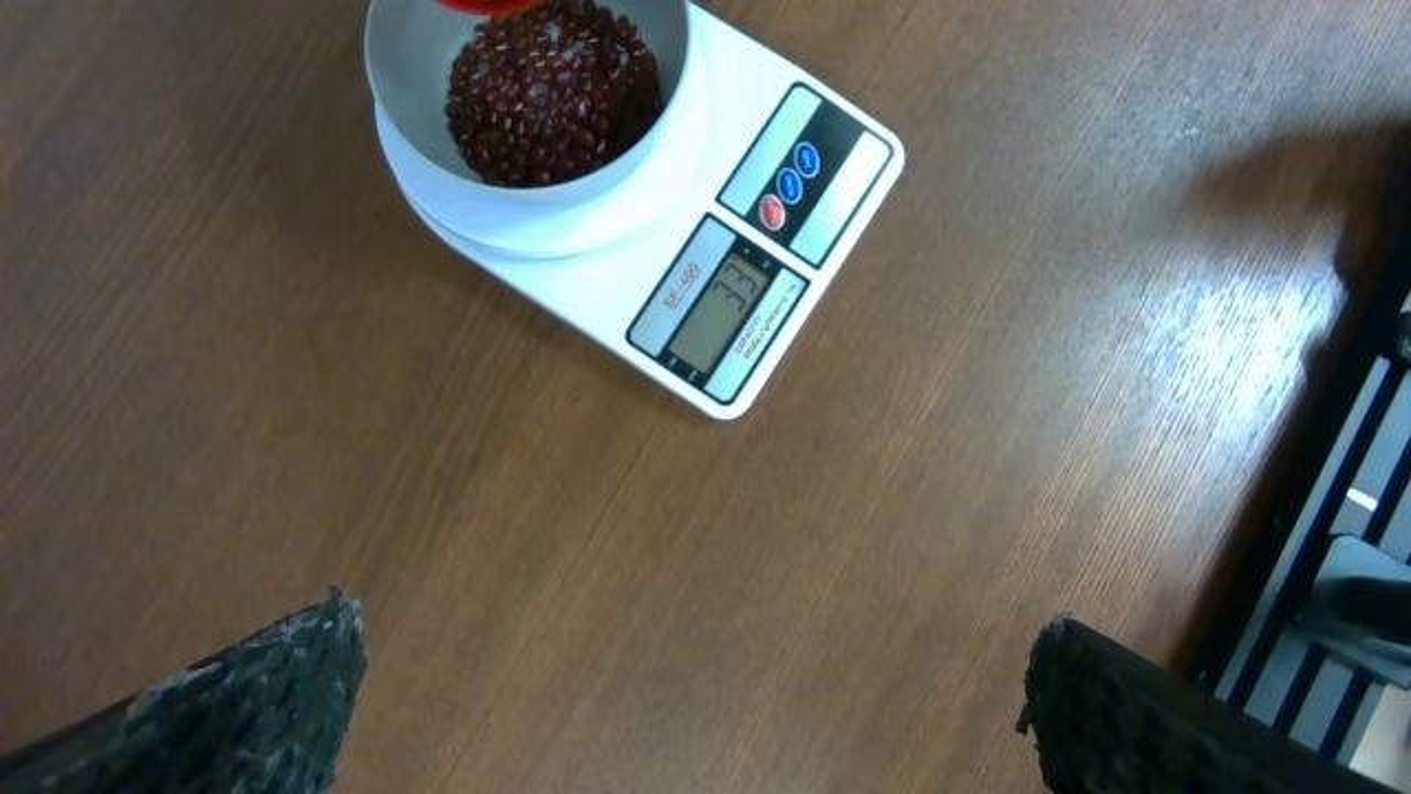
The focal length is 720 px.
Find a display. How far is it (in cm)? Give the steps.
Pixel: (733, 294)
Edges: (686, 363), (751, 266)
Apparent size = sqrt((751 - 686)^2 + (363 - 266)^2) = 117 px
Real size ≈ 5.2 cm
Distance from the camera = focal length * real size / apparent size = 720 * 5.2 / 117 = 32.0 cm
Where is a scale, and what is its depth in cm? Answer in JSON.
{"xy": [684, 265], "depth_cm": 31.4}
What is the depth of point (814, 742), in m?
0.312
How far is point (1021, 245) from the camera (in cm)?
33.4
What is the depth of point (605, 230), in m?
0.303
